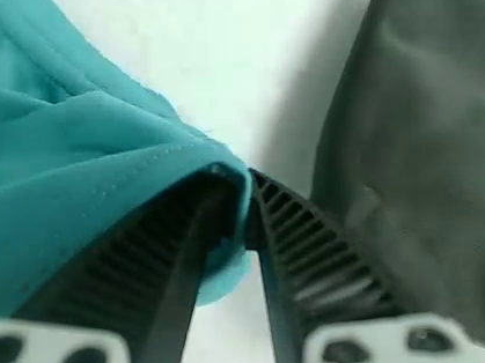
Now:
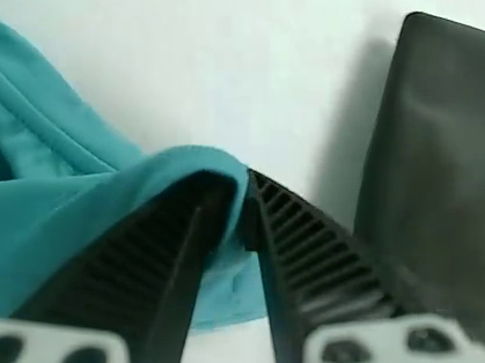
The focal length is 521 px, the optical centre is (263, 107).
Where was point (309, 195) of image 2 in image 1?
[275, 125]
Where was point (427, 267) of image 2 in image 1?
[394, 191]
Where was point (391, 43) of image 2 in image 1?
out of view
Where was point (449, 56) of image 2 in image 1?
out of view
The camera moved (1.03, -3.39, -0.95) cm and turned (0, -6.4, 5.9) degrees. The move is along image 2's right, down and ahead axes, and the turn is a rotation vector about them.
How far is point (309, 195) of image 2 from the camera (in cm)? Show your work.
In image 1: (275, 125)
Lens distortion: small
Without the rotation = (275, 125) rotated by (0, 6.4, -5.9) degrees = (335, 121)
Parallax in y = 121 − 195 = -74 px
Pixels from centre = 121 − 107 = 14 px
Depth = (focal length × move down − pixels from centre × move ahead) / parallax = (521 × (-3.39) − 14 × (-0.95)) / (-74) = (-1766.19 − (-13.3)) / (-74) = -1752.89 / (-74) = 23.7 cm
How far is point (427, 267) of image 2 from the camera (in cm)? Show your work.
In image 1: (394, 191)
Lens distortion: small
Without the rotation = (394, 191) rotated by (0, 6.4, -5.9) degrees = (466, 177)
Parallax in y = 177 − 267 = -90 px
Pixels from centre = 177 − 107 = 70 px
Depth = (focal length × move down − pixels from centre × move ahead) / parallax = (521 × (-3.39) − 70 × (-0.95)) / (-90) = (-1766.19 − (-66.5)) / (-90) = -1699.69 / (-90) = 18.9 cm
